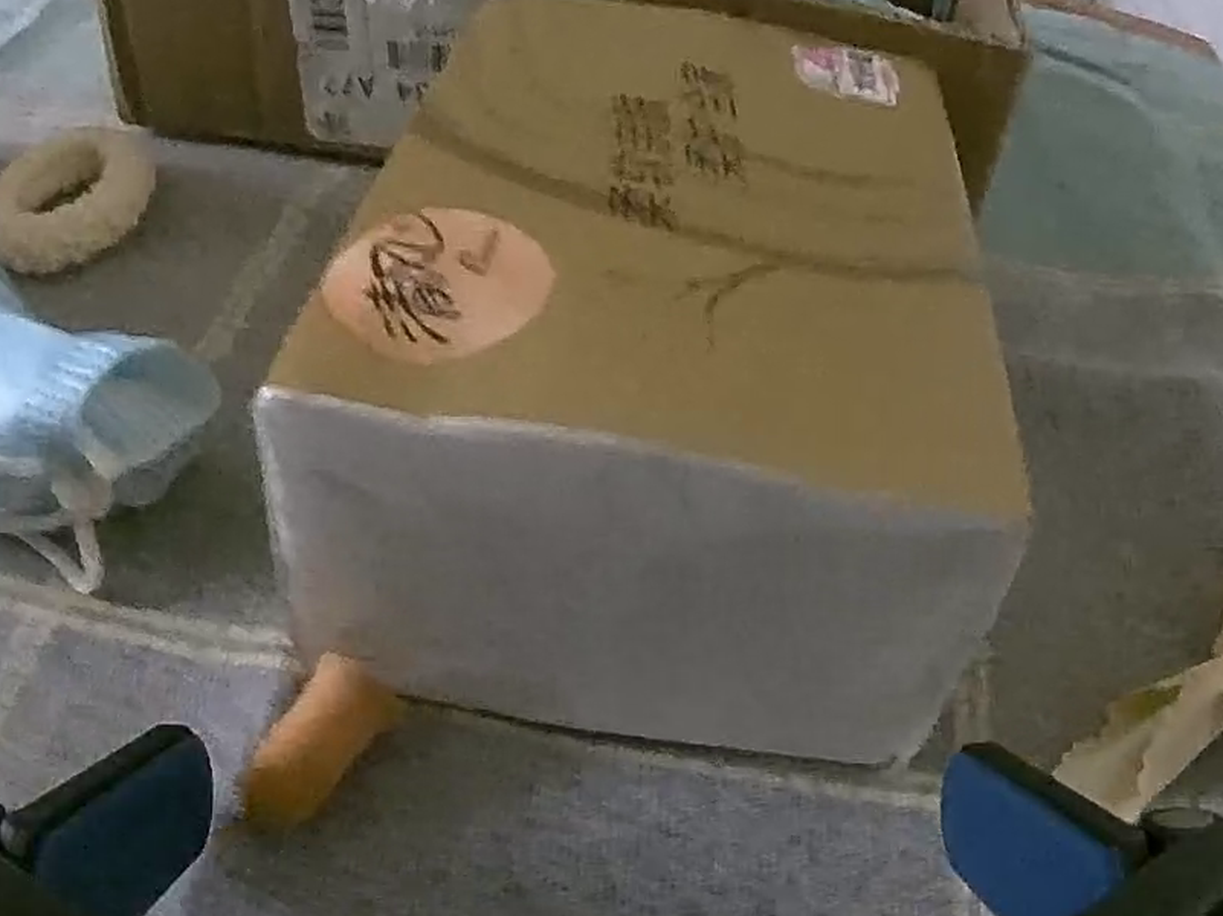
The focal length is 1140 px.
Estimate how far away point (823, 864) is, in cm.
15.6
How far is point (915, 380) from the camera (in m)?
0.14
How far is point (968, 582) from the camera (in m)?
0.13
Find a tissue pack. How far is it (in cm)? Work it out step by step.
Pixel: (667, 382)
Edge pixels: (301, 308), (1019, 440)
Apparent size = sqrt((1019 - 301)^2 + (440 - 308)^2) = 730 px
Actual size ≈ 9.2 cm
Depth = focal length * actual size / apparent size = 1140 * 9.2 / 730 = 14.4 cm
